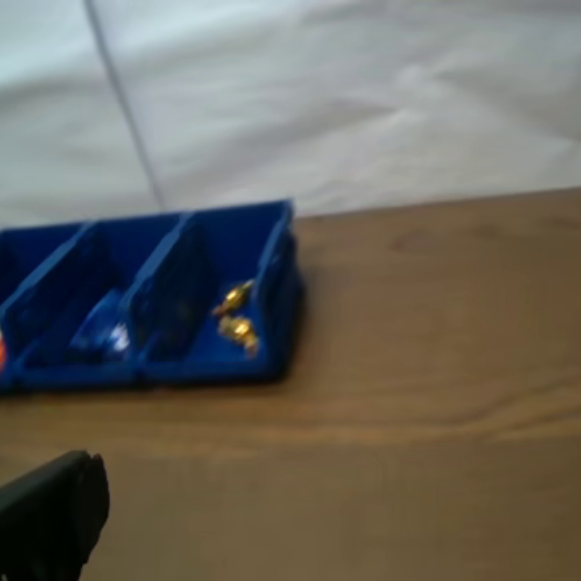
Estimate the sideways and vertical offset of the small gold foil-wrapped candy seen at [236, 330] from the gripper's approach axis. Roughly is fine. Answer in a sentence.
To line the gripper up with the small gold foil-wrapped candy seen at [236, 330] in its own frame, it should move 0.11 m left and 0.16 m down.
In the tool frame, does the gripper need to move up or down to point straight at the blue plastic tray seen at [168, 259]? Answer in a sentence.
In the tool frame, the vertical direction toward the blue plastic tray seen at [168, 259] is down.
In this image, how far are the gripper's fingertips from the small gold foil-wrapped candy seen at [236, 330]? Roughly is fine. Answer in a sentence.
From the end effector fingertips to the small gold foil-wrapped candy seen at [236, 330] it is 0.36 m.
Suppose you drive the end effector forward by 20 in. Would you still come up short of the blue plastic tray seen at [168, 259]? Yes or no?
No.
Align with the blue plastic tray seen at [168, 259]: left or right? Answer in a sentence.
The blue plastic tray seen at [168, 259] is positioned to the gripper's left.
